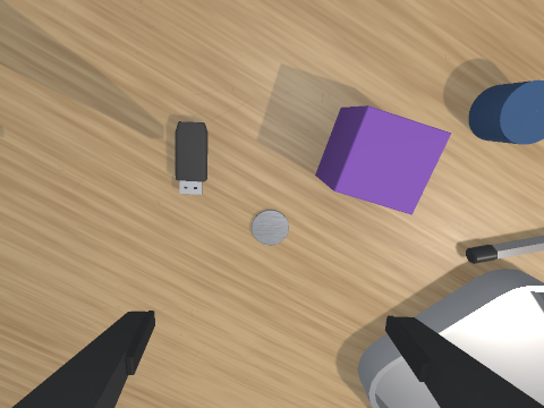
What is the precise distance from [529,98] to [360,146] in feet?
0.321

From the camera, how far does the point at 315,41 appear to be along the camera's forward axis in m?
0.185

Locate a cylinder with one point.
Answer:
(517, 112)

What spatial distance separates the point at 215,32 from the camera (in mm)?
178

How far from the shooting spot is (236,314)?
0.755ft

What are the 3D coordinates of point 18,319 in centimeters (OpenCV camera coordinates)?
(-18.9, 8.6, 21.6)

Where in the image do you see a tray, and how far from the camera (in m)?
(501, 340), 0.252 m

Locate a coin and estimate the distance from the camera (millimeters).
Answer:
(270,227), 212 millimeters

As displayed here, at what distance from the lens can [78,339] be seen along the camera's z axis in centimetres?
22.5

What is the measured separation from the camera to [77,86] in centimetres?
17.8

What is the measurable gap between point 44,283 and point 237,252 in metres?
0.142

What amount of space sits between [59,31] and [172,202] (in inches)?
4.67

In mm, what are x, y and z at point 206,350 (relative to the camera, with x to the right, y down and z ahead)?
(-50, 113, 237)

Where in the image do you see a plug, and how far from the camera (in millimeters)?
[190,156], 187 millimeters

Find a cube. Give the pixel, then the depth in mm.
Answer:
(381, 156), 162 mm

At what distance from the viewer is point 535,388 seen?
26.7 cm

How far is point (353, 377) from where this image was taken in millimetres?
255

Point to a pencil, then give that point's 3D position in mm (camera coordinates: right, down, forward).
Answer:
(533, 245), at (168, 27, 223)

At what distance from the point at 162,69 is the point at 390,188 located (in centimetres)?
14.4

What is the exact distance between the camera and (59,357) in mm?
228
